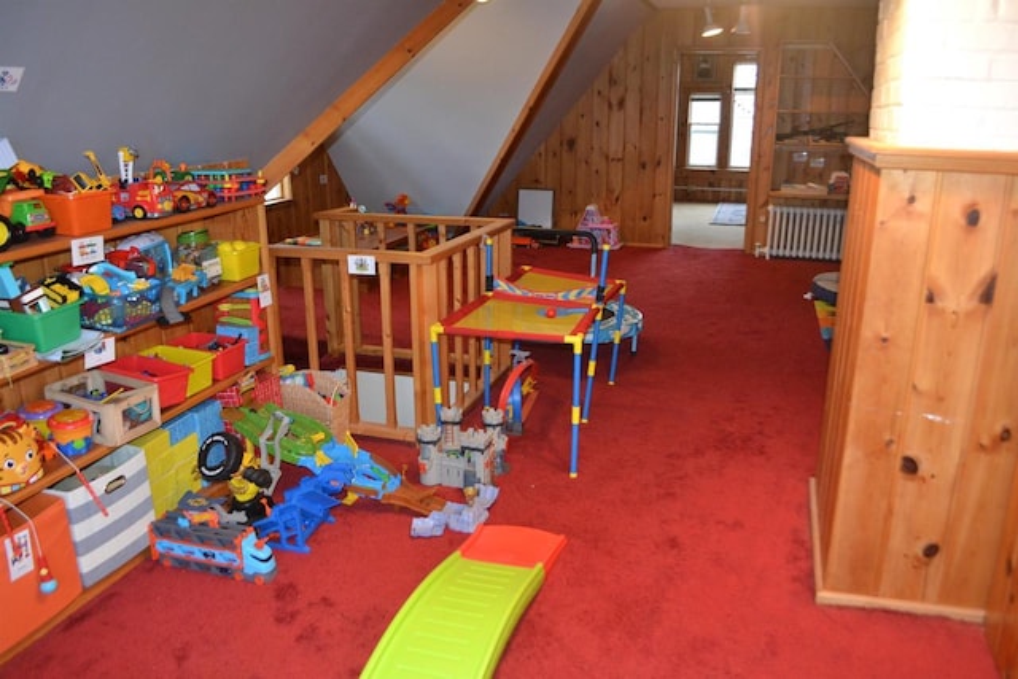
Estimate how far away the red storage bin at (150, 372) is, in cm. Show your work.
Edge pixels: (120, 357), (184, 401)
Physical size ≈ 29.3 cm
Apparent size = sqrt((184 - 120)^2 + (401 - 357)^2) = 78 px
Focal length ≈ 810 px
Depth = focal length * physical size / apparent size = 810 * 29.3 / 78 = 304.3 cm
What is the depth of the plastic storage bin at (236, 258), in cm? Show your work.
Edge pixels: (218, 256), (260, 256)
Physical size ≈ 18.2 cm
Apparent size = 260 - 218 = 42 px
Depth = focal length * physical size / apparent size = 810 * 18.2 / 42 = 351.0 cm
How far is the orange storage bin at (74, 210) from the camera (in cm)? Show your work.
Edge pixels: (44, 203), (112, 203)
Physical size ≈ 22.2 cm
Apparent size = 112 - 44 = 68 px
Depth = focal length * physical size / apparent size = 810 * 22.2 / 68 = 264.4 cm
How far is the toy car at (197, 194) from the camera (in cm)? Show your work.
Edge pixels: (172, 196), (216, 196)
Physical size ≈ 17.2 cm
Apparent size = 216 - 172 = 44 px
Depth = focal length * physical size / apparent size = 810 * 17.2 / 44 = 316.6 cm
